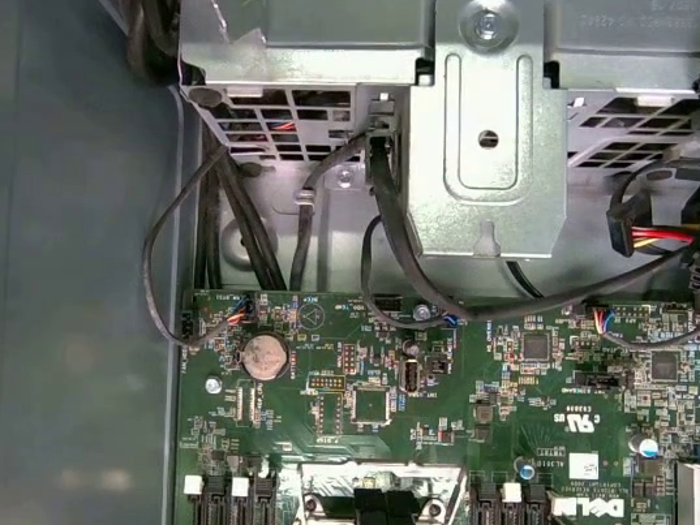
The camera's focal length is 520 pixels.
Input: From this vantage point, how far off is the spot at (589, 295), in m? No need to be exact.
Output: 0.23 m.
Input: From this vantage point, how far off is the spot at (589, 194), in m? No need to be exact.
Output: 0.26 m.
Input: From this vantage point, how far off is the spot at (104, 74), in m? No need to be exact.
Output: 0.17 m.
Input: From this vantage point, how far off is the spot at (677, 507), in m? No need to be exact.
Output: 0.23 m.
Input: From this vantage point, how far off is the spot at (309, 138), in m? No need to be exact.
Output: 0.22 m.
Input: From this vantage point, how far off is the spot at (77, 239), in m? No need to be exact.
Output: 0.15 m.
